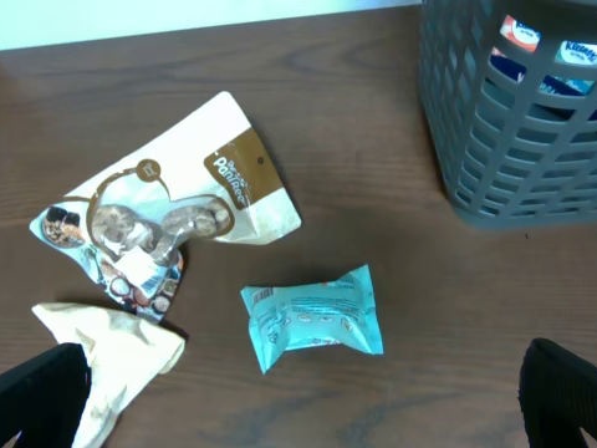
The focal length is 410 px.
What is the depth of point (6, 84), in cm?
64.1
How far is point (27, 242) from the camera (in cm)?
48.1
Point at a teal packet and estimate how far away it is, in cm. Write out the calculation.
Pixel: (316, 315)
Opposite edges: (251, 332), (374, 309)
Span in pixels = sqrt((374 - 251)^2 + (332 - 309)^2) = 125 px
Actual span: about 11.0 cm
Distance from the camera = focal length * actual span / span in pixels = 410 * 11.0 / 125 = 36.1 cm
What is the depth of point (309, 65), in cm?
55.4
